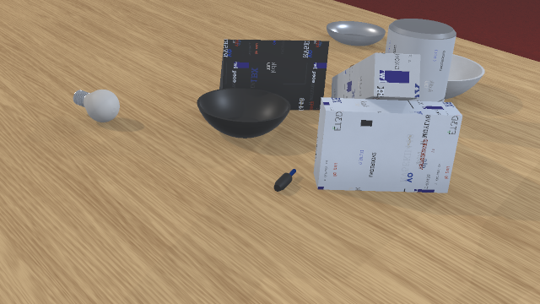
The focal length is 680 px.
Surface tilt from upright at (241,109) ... 47°
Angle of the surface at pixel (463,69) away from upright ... 33°
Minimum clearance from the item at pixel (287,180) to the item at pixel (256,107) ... 6.8 cm
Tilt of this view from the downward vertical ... 65°
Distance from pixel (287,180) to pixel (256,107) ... 16.7 cm
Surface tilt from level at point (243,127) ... 60°
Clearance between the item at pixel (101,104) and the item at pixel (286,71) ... 11.7 cm
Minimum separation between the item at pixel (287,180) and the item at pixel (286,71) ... 16.5 cm
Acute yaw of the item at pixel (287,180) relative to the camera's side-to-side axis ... 66°
